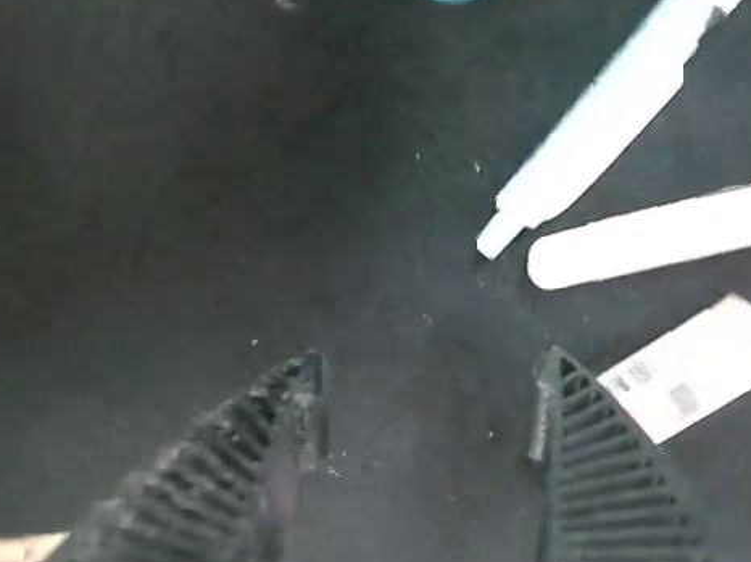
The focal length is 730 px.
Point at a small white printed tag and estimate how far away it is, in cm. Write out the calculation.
Position in the image: (693, 369)
Opposite edges: (673, 330), (721, 408)
Size in pixels = √((721 - 673)² + (408 - 330)²) = 92 px
Actual size ≈ 2.2 cm
Distance = focal length · actual size / size in pixels = 730 · 2.2 / 92 = 17.5 cm
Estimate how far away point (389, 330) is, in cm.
18.4
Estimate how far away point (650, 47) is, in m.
0.16
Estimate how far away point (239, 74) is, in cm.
16.8
